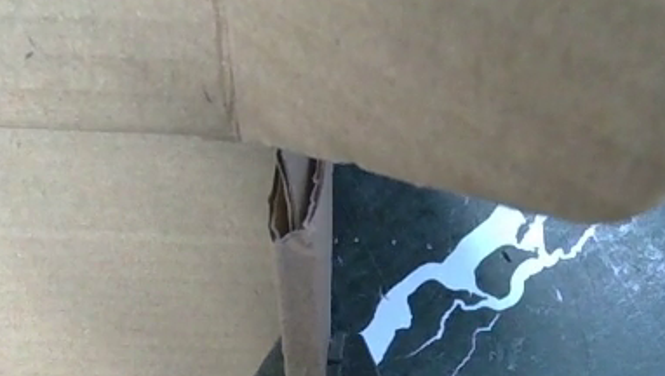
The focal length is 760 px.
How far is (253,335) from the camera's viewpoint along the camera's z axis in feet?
0.55

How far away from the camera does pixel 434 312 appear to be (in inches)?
6.86

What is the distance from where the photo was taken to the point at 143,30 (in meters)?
0.08

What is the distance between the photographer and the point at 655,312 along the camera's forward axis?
168 mm

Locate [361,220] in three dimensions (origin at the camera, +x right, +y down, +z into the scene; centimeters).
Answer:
(0.7, 0.8, 17.4)

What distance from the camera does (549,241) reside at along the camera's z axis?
169 mm

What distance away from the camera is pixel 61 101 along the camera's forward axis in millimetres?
83

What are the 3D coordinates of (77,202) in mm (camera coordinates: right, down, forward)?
(-54, 3, 161)

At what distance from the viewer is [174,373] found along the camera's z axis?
0.17 meters

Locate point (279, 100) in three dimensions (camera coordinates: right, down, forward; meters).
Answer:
(-0.005, -0.009, 0.078)

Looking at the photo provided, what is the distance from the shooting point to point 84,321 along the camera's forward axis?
0.550ft

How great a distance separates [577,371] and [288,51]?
128mm

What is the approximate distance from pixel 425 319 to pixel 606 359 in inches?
1.70

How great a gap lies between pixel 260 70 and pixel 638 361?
131 mm

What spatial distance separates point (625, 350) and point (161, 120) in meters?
0.13

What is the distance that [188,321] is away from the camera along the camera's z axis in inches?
6.56

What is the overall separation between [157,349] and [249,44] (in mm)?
109
